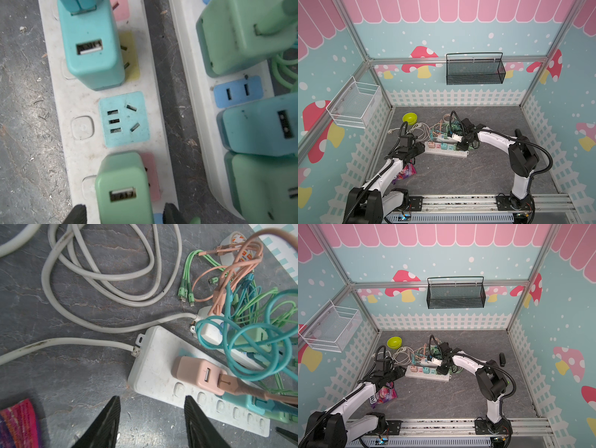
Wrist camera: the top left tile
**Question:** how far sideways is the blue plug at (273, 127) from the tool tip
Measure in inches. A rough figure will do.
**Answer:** 3in to the right, roughly.

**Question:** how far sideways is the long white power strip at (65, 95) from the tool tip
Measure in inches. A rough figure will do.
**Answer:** 2in to the left, roughly.

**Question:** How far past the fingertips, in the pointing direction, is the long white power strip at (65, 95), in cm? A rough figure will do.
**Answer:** Approximately 6cm.

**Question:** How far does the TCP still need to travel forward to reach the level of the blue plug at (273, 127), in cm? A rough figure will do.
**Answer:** 1cm or so.

